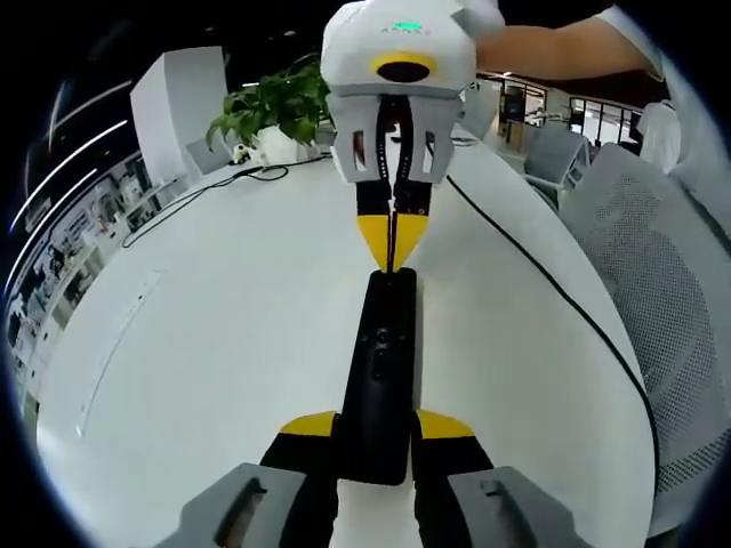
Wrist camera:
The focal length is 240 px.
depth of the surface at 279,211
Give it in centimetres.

Approximately 34.2 centimetres

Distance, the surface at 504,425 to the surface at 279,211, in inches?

Approximately 15.1 inches

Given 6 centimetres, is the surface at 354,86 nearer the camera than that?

No

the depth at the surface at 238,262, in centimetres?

Approximately 25.7 centimetres

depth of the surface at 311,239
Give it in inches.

Approximately 10.7 inches

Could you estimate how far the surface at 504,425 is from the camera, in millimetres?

Approximately 116 millimetres

